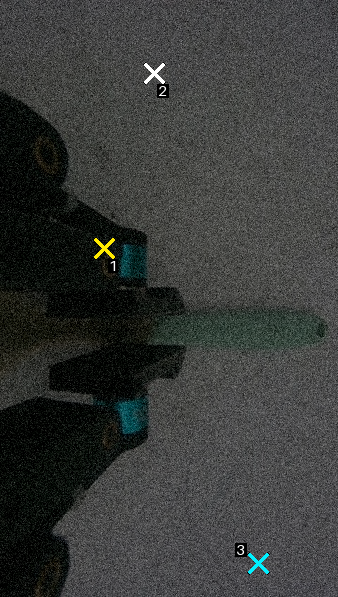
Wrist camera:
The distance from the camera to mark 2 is 5 inches.
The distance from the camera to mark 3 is 5 inches.
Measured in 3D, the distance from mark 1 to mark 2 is 4 inches.
